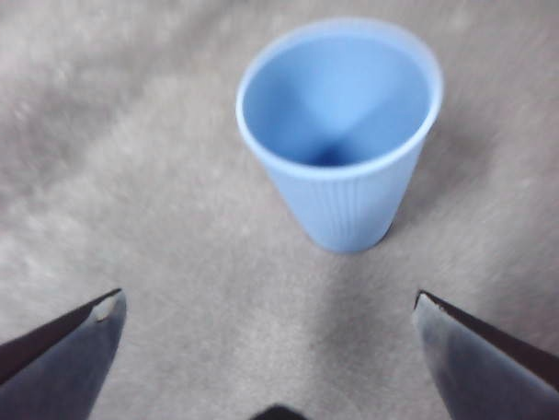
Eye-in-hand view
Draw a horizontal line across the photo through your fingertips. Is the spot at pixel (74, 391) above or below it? In the photo, the spot at pixel (74, 391) is below the fingertips.
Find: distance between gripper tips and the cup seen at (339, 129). 12.4 centimeters, roughly.
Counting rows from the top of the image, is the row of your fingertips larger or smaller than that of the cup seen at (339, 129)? The row number is larger for the fingertips.
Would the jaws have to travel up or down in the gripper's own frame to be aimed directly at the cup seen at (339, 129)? It's up in the gripper's frame.
